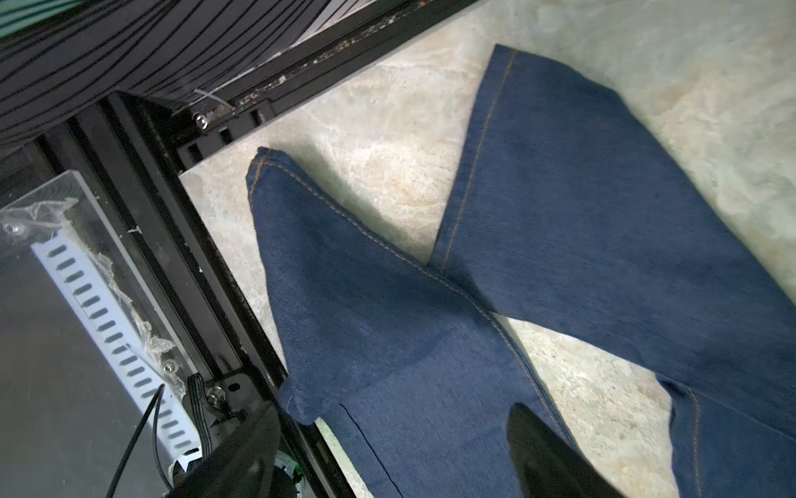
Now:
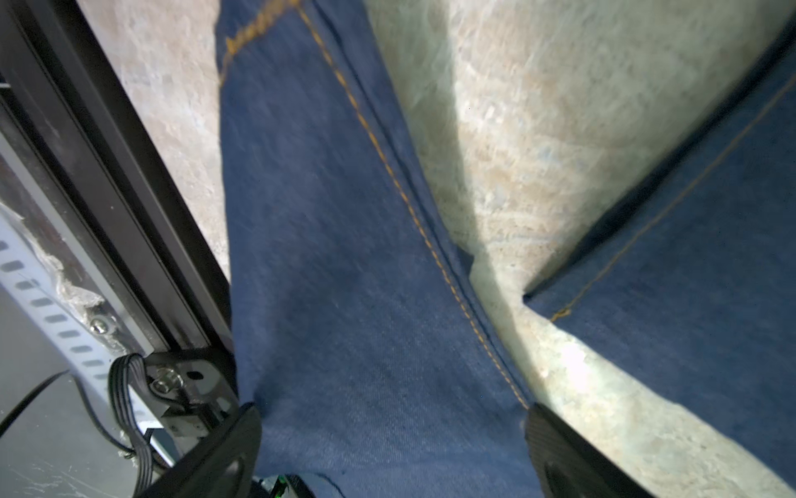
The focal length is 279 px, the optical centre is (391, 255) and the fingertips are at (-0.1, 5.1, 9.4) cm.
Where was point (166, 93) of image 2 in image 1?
[224, 218]
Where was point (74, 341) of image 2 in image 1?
[145, 388]
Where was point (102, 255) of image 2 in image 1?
[176, 317]
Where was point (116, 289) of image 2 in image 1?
[182, 339]
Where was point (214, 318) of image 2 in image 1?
[246, 344]
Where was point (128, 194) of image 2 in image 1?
[197, 273]
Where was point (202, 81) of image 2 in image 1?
[242, 210]
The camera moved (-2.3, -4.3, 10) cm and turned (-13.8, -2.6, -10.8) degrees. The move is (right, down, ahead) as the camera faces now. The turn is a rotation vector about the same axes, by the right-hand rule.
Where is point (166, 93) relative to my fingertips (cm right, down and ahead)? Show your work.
Match in image 1: (224, 218)
Lens distortion: small
Without the rotation = (224, 218) rotated by (13.8, 2.6, 10.8) degrees = (245, 116)
Disparity in x = 245 - 166 = 79 px
Pixels from centre = 245 - 391 = -146 px
Depth = (focal length * move right - pixels from centre * move ahead) / disparity = (279 * (-2.3) - (-146) * 10) / 79 = (-641.7 - (-1460)) / 79 = 818.3 / 79 = 10.4 cm
Right of the camera: about -8.4 cm
Down from the camera: about -5.7 cm
From the fingertips = (right, down, depth) - fingertips = (-8.4, -5.7, 10.4) - (-0.1, 5.1, 9.4) = (-8.3, -10.8, 1.0) cm
Between the fingers? no
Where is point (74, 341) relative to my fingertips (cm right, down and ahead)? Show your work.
Match in image 1: (145, 388)
Lens distortion: small
Without the rotation = (145, 388) rotated by (13.8, 2.6, 10.8) degrees = (168, 268)
Disparity in x = 168 - 74 = 94 px
Pixels from centre = 168 - 391 = -223 px
Depth = (focal length * move right - pixels from centre * move ahead) / disparity = (279 * (-2.3) - (-223) * 10) / 94 = (-641.7 - (-2230)) / 94 = 1588.3 / 94 = 16.9 cm
Right of the camera: about -19.3 cm
Down from the camera: about 4.8 cm
From the fingertips = (right, down, depth) - fingertips = (-19.3, 4.8, 16.9) - (-0.1, 5.1, 9.4) = (-19.2, -0.3, 7.5) cm
Between the fingers? no
